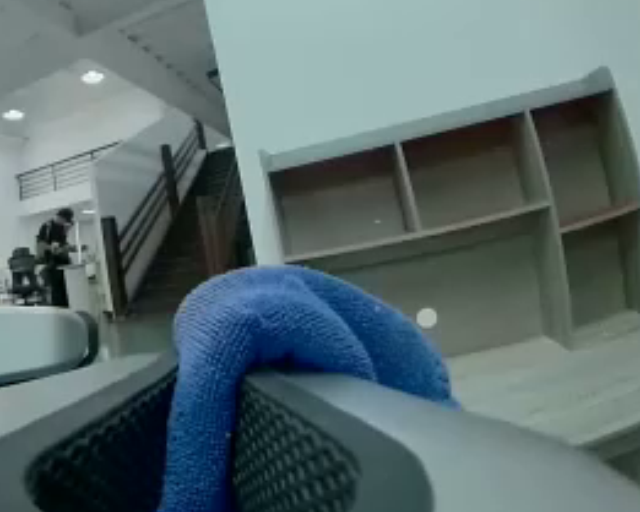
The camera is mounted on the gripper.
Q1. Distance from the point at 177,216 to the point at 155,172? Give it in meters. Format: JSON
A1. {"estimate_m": 0.7}

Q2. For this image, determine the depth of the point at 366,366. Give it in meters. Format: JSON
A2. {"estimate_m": 0.1}

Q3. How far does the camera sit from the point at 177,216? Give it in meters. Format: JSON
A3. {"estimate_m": 4.4}

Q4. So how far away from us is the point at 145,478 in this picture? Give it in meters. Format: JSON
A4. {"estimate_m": 0.1}

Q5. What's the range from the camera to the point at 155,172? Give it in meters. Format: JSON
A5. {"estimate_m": 4.5}

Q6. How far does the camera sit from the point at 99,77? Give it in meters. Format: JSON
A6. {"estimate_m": 3.1}

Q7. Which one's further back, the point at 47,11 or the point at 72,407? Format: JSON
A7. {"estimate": "point at 47,11"}

